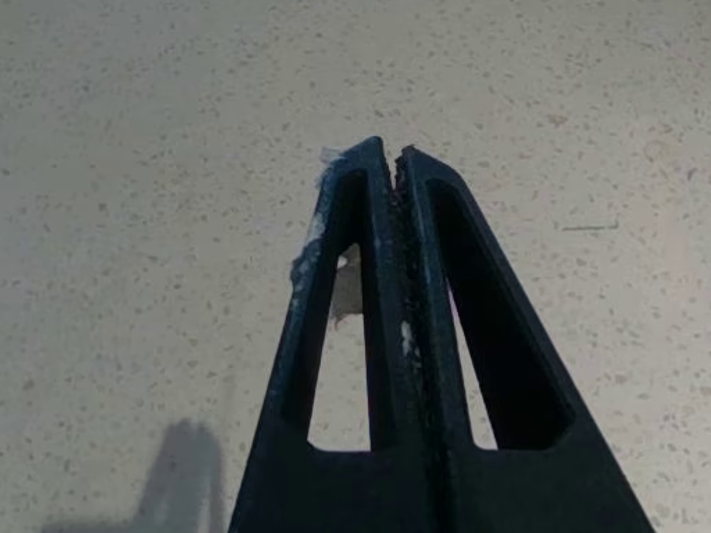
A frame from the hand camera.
I need the actual distance from the point at (118, 480) to the point at (704, 43), not the on-screen one.
A) 0.345 m
B) 0.100 m
C) 0.186 m
D) 0.054 m
A
I need the actual distance from the point at (2, 356) to the point at (195, 45), not the on-screen one.
A) 0.292 m
B) 0.481 m
C) 0.178 m
D) 0.108 m
C
I need the actual distance from the point at (692, 326) to the point at (707, 336), not the on-screen one.
0.007 m.
What is the depth value of the point at (195, 45)?
A) 0.268 m
B) 0.438 m
B
How far off is the point at (2, 356) from whoever took this picture?
A) 2.908 m
B) 1.457 m
C) 0.730 m
D) 0.366 m
D
Of the two, the point at (704, 43) and the point at (118, 480), which is closest to the camera?
A) the point at (118, 480)
B) the point at (704, 43)
A
